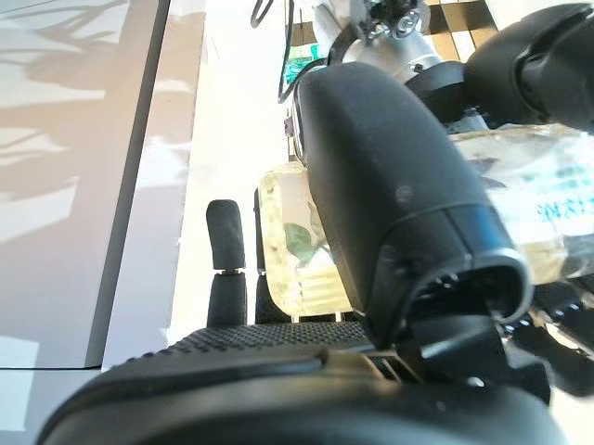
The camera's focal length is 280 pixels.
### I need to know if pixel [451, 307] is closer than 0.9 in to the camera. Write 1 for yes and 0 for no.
0

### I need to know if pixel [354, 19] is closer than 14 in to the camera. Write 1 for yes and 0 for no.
1

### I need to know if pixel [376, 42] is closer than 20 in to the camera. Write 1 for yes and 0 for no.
1

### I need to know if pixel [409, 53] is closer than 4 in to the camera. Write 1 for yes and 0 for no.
0

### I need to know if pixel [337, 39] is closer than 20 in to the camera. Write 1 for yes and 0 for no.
1

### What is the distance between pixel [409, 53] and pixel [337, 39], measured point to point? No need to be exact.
5 cm.

